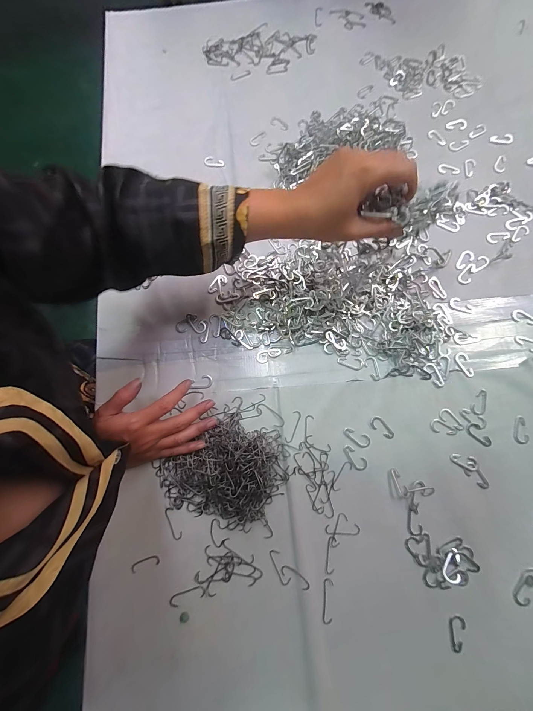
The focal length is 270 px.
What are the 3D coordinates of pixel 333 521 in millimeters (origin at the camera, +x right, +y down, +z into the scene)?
(86, 213, 340)

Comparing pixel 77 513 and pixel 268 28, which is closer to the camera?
pixel 77 513

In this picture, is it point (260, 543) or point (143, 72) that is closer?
point (260, 543)

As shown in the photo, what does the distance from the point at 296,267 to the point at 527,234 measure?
38.9 centimetres

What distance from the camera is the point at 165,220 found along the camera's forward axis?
255 millimetres

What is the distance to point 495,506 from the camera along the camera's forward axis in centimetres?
34.3

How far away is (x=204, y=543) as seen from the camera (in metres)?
0.337

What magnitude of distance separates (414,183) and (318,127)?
1.197 feet

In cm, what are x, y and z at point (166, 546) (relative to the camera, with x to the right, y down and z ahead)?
(-12.6, 24.3, 33.7)

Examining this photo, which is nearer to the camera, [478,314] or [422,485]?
[422,485]

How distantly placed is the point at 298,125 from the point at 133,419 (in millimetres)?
574

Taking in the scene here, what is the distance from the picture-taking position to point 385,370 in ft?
1.256

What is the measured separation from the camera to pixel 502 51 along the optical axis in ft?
1.747

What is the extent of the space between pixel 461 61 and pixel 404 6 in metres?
0.194

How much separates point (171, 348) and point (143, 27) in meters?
0.702

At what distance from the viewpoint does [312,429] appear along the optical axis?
36.4 cm

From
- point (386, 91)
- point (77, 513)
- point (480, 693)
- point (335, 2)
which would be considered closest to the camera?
point (77, 513)

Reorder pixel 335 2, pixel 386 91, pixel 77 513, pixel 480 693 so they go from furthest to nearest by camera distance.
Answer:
1. pixel 335 2
2. pixel 386 91
3. pixel 480 693
4. pixel 77 513

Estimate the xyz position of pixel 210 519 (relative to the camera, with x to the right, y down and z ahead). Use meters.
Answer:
(-0.072, 0.212, 0.343)

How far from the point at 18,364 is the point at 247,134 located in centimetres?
52.7

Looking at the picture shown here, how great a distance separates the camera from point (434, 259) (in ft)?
1.386

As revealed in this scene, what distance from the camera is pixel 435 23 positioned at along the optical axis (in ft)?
1.793

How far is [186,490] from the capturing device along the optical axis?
1.139ft
